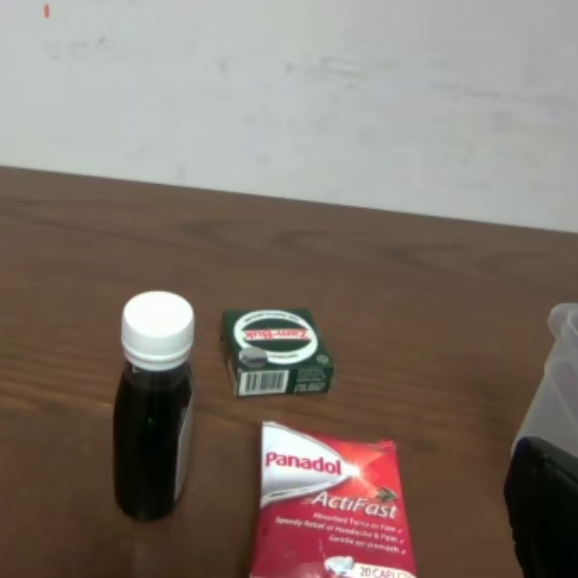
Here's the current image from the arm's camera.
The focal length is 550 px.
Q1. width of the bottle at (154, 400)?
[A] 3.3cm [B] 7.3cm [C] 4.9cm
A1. [A] 3.3cm

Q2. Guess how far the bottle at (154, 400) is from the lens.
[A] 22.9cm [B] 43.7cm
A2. [A] 22.9cm

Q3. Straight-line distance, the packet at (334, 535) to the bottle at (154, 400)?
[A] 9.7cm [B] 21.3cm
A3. [A] 9.7cm

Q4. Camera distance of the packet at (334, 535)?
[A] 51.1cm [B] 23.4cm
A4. [B] 23.4cm

